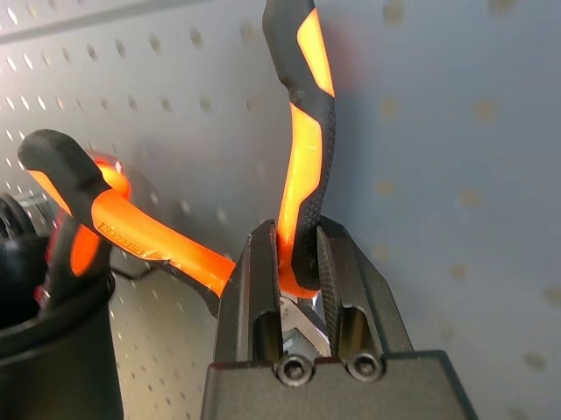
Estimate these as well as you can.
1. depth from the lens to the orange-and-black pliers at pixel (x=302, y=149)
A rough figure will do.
approx. 11 cm
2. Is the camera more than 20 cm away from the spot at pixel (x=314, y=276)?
no
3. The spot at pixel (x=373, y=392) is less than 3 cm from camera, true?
no
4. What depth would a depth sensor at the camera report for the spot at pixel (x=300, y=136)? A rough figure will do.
approx. 11 cm
